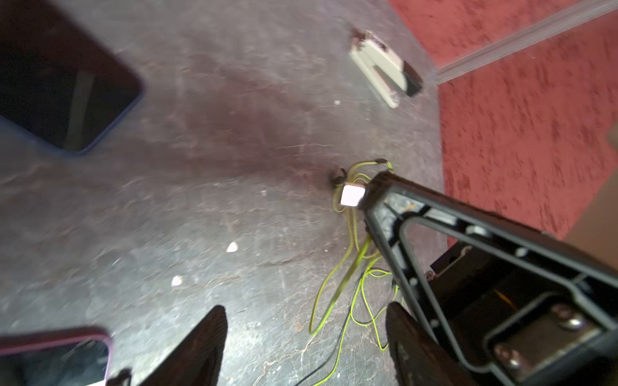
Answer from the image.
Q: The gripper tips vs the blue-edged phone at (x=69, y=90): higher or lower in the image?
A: Lower.
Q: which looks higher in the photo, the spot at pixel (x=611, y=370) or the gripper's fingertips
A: The gripper's fingertips.
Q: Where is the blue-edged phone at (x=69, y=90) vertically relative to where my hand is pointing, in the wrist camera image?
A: Up: 8.0 centimetres.
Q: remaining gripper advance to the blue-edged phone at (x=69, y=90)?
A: 8.4 centimetres.
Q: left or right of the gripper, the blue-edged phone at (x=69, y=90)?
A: Left.
